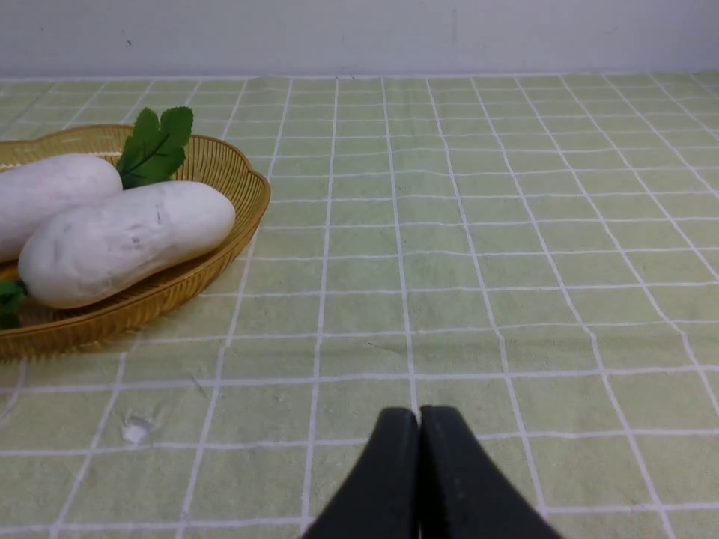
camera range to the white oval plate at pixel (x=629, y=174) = Can't see any white oval plate.
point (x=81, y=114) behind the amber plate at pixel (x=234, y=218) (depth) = 24cm.
